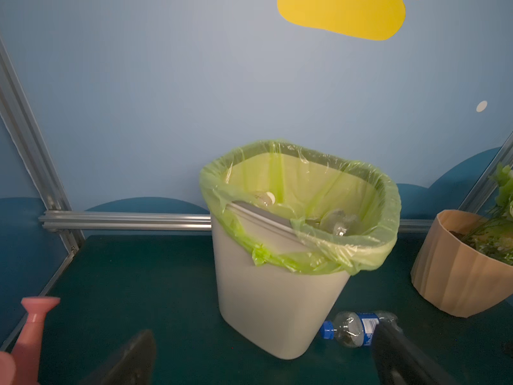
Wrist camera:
Query: What side-to-side motion aligns the claw with the bottle @ column 350, row 328? Use centimetres. Use signs: + is right.
Result: 17.8
Query: the pink watering can @ column 21, row 361 less than 20 cm from the end effector fingertips
(yes/no)
Result: No
Query: In gripper-forward terms, how far away is the bottle @ column 350, row 328 from the tips? Use centimetres.
Result: 21.4
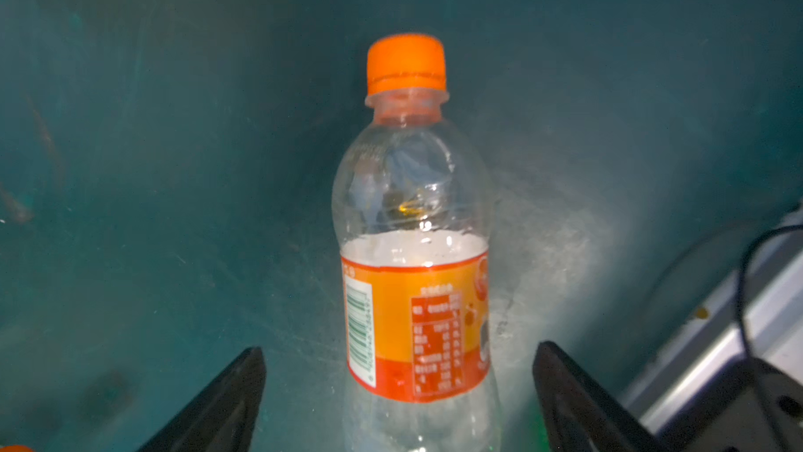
Query: What side-to-side motion aligns the claw with the orange cap @ column 405, row 62? Use centimetres. Use signs: + is right.
Result: 0.7
Query: the orange-labelled bottle @ column 411, row 184 less than 3 cm from the end effector fingertips
(yes/no)
Result: No
Query: In gripper-forward terms, how far away is the orange cap @ column 405, row 62 from the tips? Use centimetres.
Result: 4.8
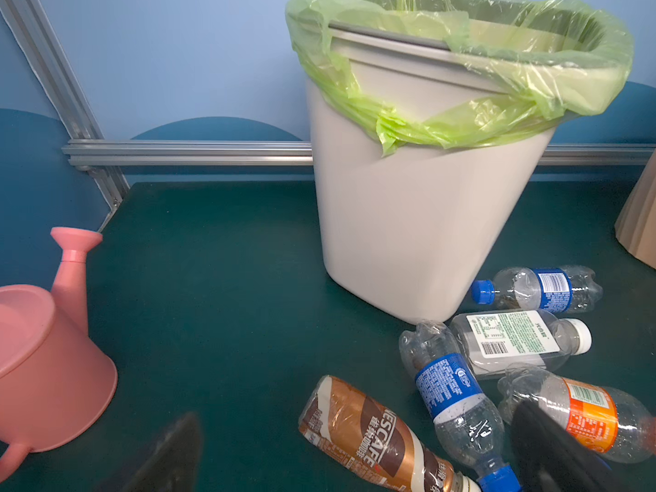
Query: What side-to-side motion aligns the claw with the pink watering can @ column 15, row 374? Use centimetres. Use signs: + is right.
Result: -24.9
Query: the white label @ column 510, row 334 less than 15 cm from the end effector fingertips
(yes/no)
Result: No
Query: In gripper-forward terms, how far away is the pink watering can @ column 15, row 374 from the tips? Use centimetres.
Result: 10.7
